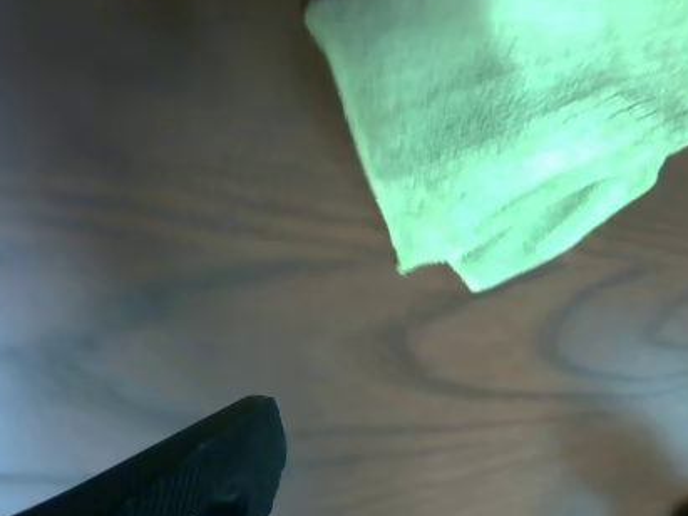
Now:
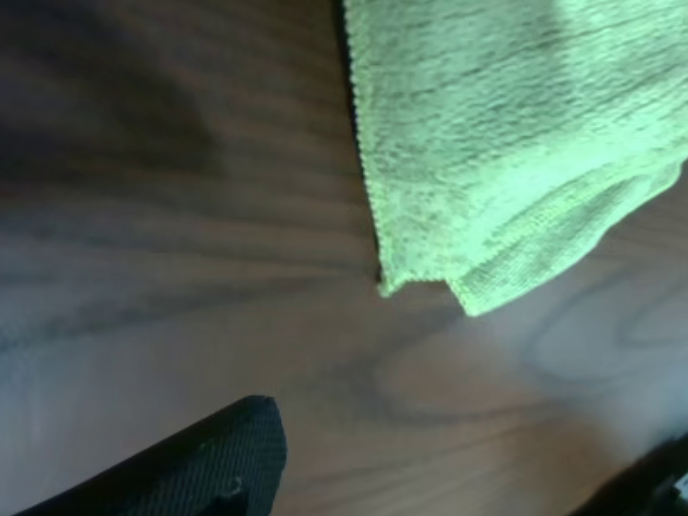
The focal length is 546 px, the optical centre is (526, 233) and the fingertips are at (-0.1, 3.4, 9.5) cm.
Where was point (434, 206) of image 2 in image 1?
[418, 197]
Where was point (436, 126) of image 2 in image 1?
[405, 139]
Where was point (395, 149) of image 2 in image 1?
[382, 157]
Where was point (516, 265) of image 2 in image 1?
[505, 250]
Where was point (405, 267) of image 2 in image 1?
[413, 250]
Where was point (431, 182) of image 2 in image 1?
[411, 178]
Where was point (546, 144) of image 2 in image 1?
[494, 147]
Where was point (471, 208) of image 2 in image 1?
[447, 196]
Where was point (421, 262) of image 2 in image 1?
[422, 244]
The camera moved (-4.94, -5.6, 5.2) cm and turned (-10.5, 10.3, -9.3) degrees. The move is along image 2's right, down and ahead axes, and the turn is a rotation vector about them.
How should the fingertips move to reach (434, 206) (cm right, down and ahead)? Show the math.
Match in image 1: (418, 197)
Lens distortion: small
Corrected for the turn = (418, 197) rotated by (10.5, -10.3, 9.3) degrees = (322, 62)
Parallax in y = 62 - 206 = -144 px
Pixels from centre = 62 - 233 = -171 px
Depth = (focal length * move down - pixels from centre * move ahead) / parallax = (546 * (-5.6) - (-171) * 5.2) / (-144) = (-3057.6 - (-889.2)) / (-144) = -2168.4 / (-144) = 15.1 cm
Right of the camera = (x - centre x) * depth / focal length = (434 - 526) * 15.1 / 546 = -2.5 cm
Down from the camera = (y - centre y) * depth / focal length = (206 - 233) * 15.1 / 546 = -0.7 cm
Offset = (right, down, depth) - fingertips = (-2.5, -0.7, 15.1) - (-0.1, 3.4, 9.5) = (-2.4, -4.1, 5.6) cm
Between the fingers? no
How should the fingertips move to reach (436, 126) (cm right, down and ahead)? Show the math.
Match in image 1: (405, 139)
Lens distortion: small
Corrected for the turn = (405, 139) rotated by (10.5, -10.3, 9.3) degrees = (315, -7)
Parallax in y = -7 - 126 = -133 px
Pixels from centre = -7 - 233 = -240 px
Depth = (focal length * move down - pixels from centre * move ahead) / parallax = (546 * (-5.6) - (-240) * 5.2) / (-133) = (-3057.6 - (-1248)) / (-133) = -1809.6 / (-133) = 13.6 cm
Right of the camera = (x - centre x) * depth / focal length = (436 - 526) * 13.6 / 546 = -2.2 cm
Down from the camera = (y - centre y) * depth / focal length = (126 - 233) * 13.6 / 546 = -2.7 cm
Offset = (right, down, depth) - fingertips = (-2.2, -2.7, 13.6) - (-0.1, 3.4, 9.5) = (-2.1, -6.1, 4.1) cm
Between the fingers? no
